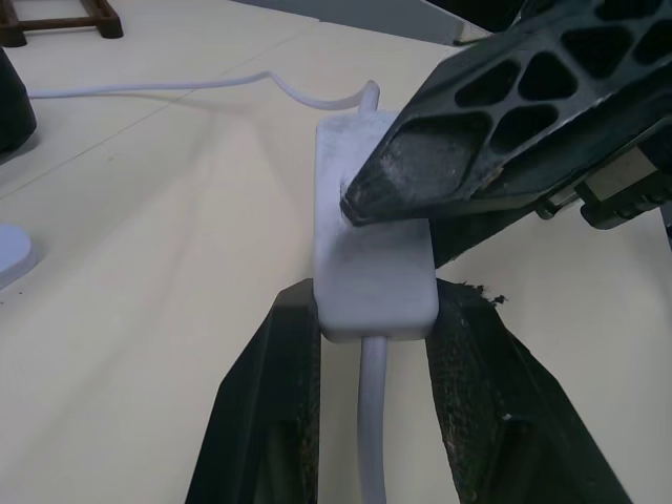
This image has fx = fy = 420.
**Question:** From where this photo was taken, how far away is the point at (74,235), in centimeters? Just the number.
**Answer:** 24.0

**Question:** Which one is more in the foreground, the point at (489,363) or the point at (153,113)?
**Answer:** point at (489,363)

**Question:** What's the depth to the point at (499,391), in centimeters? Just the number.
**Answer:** 6.1

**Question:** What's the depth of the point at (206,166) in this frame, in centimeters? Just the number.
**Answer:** 30.2

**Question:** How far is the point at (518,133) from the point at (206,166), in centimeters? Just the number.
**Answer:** 27.2

